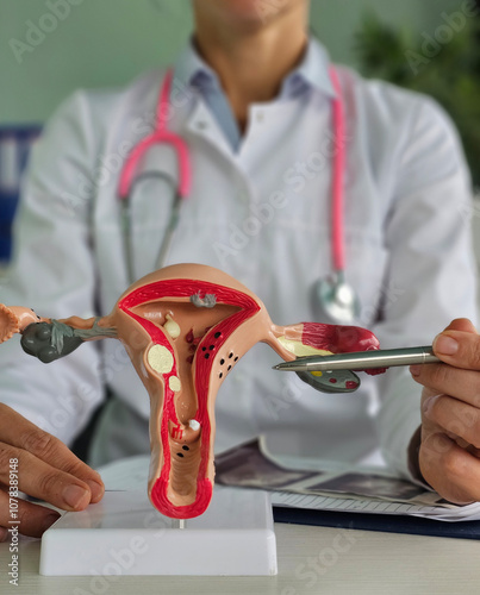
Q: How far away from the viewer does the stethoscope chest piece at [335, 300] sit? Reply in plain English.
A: Somewhere near 39.5 in.
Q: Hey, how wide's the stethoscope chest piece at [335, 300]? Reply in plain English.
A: That'd be about 1.7 in.
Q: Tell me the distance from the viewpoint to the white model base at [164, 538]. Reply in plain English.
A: I'd say 26.4 in.
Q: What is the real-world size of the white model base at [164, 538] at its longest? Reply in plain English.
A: Maybe 5.5 in.
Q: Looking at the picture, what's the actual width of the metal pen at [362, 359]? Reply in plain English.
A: I'd say 0.4 in.
